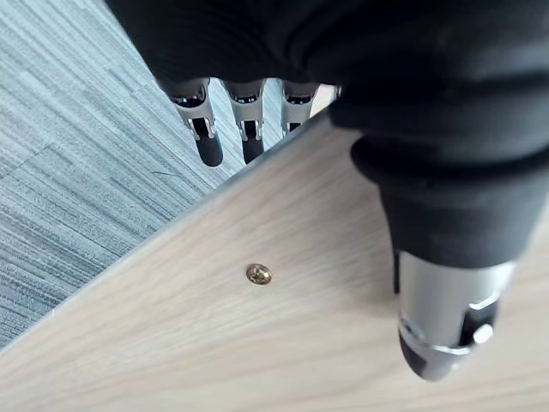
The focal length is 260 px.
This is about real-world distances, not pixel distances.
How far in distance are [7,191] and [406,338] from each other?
31.34 inches

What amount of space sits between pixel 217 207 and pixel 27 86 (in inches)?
37.73

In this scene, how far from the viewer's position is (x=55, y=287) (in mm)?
553

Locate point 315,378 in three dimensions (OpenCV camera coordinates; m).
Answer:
(0.015, 0.075, 0.119)

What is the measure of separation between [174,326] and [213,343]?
2.0 centimetres

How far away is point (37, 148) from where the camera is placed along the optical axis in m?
0.642

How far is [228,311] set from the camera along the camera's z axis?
104mm

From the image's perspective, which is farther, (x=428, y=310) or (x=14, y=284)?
(x=14, y=284)

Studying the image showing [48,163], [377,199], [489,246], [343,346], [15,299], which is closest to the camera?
[489,246]

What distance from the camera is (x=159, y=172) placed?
0.932 metres

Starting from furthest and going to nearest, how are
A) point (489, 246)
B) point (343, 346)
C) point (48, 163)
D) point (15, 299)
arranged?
point (48, 163) → point (15, 299) → point (343, 346) → point (489, 246)

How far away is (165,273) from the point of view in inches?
3.71

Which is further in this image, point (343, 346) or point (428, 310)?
point (343, 346)

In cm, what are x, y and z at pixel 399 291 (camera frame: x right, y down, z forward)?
(3.4, 2.3, 7.7)

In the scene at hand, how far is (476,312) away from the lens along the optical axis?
0.211ft

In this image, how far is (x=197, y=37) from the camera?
5.6 cm

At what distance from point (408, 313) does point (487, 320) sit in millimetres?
20

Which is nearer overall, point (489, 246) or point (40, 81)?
point (489, 246)

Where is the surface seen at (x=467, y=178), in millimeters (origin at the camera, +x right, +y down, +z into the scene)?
(28, -5, 40)

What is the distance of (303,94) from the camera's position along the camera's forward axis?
0.124 m

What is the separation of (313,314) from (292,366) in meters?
0.040

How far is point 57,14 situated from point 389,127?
1.298 metres

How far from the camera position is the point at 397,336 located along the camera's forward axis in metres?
0.093
